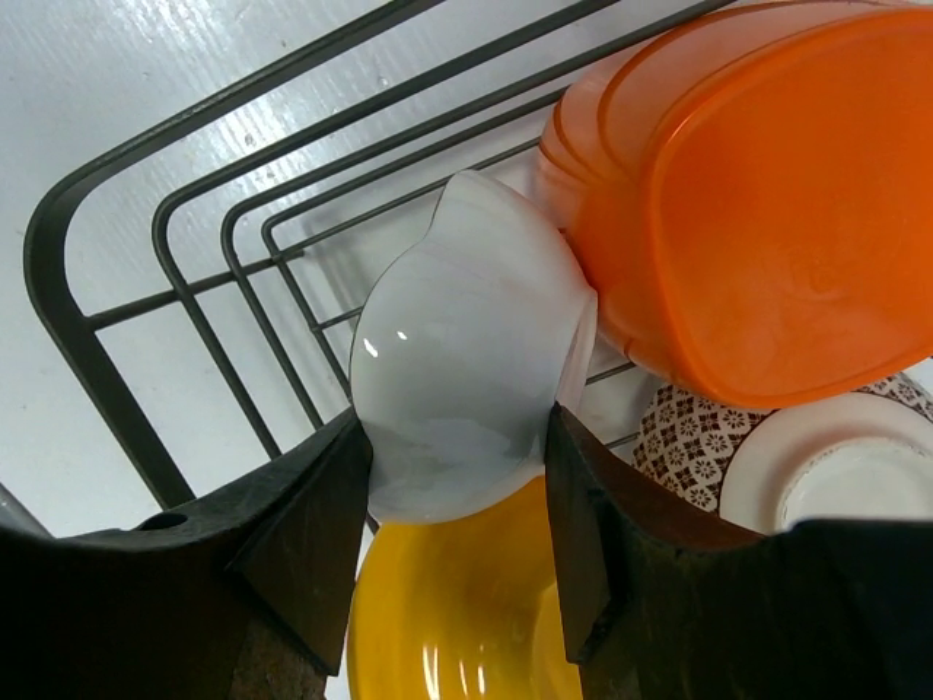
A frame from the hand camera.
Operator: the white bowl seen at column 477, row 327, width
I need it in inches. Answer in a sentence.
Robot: The true width of the white bowl seen at column 477, row 327 is 1.9 inches.
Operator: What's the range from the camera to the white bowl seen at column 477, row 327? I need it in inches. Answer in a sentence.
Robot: From the viewpoint of this photo, the white bowl seen at column 477, row 327 is 5.1 inches away.
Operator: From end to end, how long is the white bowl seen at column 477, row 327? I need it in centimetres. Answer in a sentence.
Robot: End to end, the white bowl seen at column 477, row 327 spans about 8.6 centimetres.
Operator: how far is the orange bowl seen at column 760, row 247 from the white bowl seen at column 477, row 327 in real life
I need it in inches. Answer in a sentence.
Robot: The distance of the white bowl seen at column 477, row 327 from the orange bowl seen at column 760, row 247 is about 2.6 inches.
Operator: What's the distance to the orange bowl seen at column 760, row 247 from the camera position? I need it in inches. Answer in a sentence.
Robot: The depth of the orange bowl seen at column 760, row 247 is 5.0 inches.
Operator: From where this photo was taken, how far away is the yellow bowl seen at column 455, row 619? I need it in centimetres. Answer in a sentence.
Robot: The yellow bowl seen at column 455, row 619 lies at roughly 15.8 centimetres from the camera.
